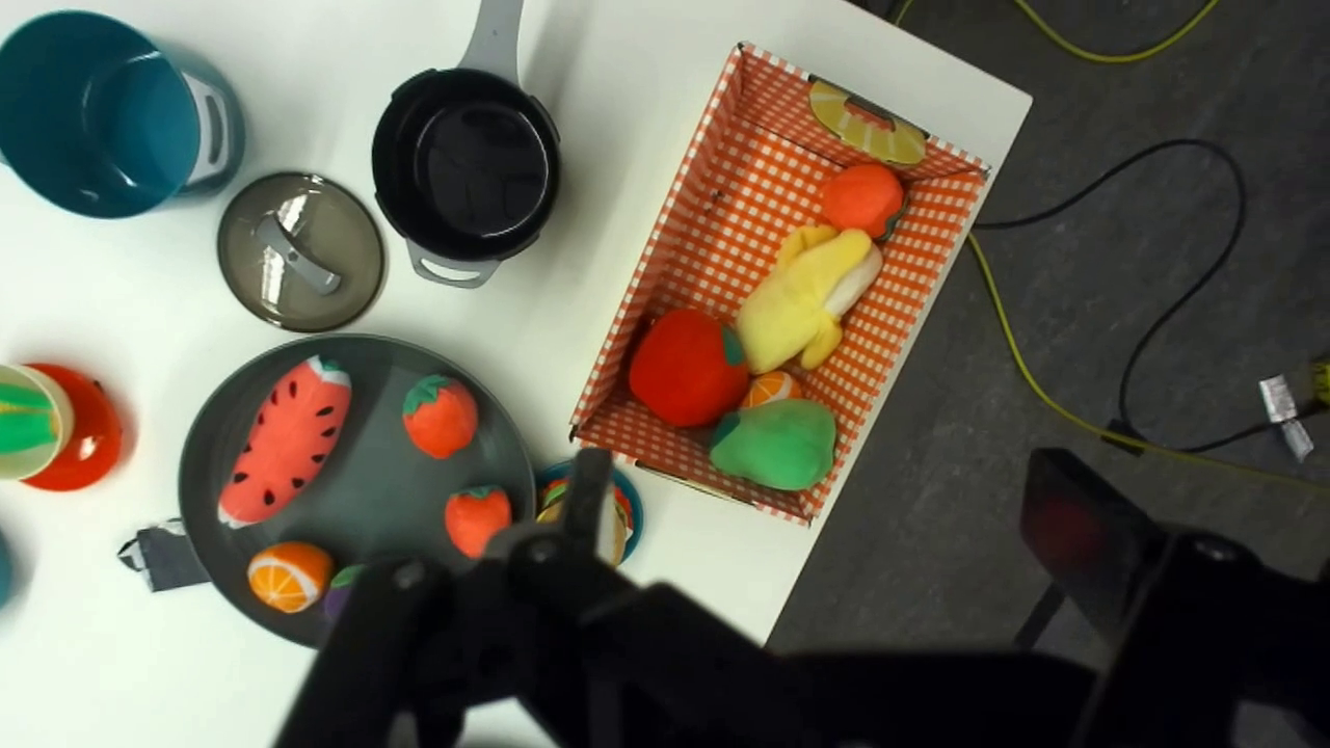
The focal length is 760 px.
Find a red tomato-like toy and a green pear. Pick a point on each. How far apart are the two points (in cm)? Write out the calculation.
Red tomato-like toy: pixel (682, 366), depth ≈ 50.5 cm
Green pear: pixel (782, 444), depth ≈ 48.6 cm
Gap across the image ≈ 8.1 cm
Depth gap = 50.5 − 48.6 = 1.9 cm
Total distance = √(gap across the image² + depth gap²) = √(8.1² + 1.9²) = 8.3 cm
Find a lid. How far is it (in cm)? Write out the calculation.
Position in the image: (301, 249)
Opposite edges: (217, 251), (384, 251)
Apparent size = 384 − 217 = 167 px
Actual size ≈ 11.4 cm
Depth = focal length × actual size / apparent size = 760 × 11.4 / 167 = 51.9 cm
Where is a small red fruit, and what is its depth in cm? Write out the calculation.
Position in the image: (862, 197)
Opposite edges: (823, 187), (903, 208)
Apparent size = √((903 − 823)² + (208 − 187)²) = 83 px
Actual size ≈ 5.6 cm
Depth = focal length × actual size / apparent size = 760 × 5.6 / 83 = 51.3 cm
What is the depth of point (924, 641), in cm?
157.4
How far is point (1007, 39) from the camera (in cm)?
130.4
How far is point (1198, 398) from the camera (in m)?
1.491
